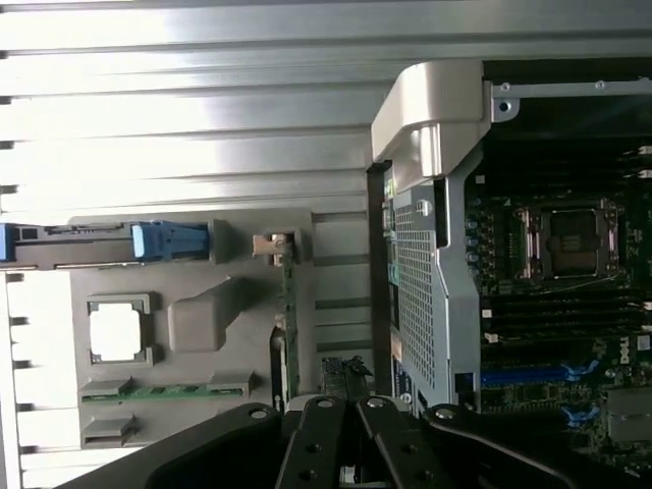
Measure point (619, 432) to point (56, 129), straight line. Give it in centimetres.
About 58.1 centimetres.

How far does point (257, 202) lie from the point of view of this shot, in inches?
Approximately 14.5 inches.

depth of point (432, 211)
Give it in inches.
8.5 inches or so.

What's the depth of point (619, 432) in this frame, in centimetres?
35.9 centimetres, roughly.

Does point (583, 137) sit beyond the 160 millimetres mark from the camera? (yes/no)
Yes.

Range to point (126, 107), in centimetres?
I'd estimate 36.2 centimetres.

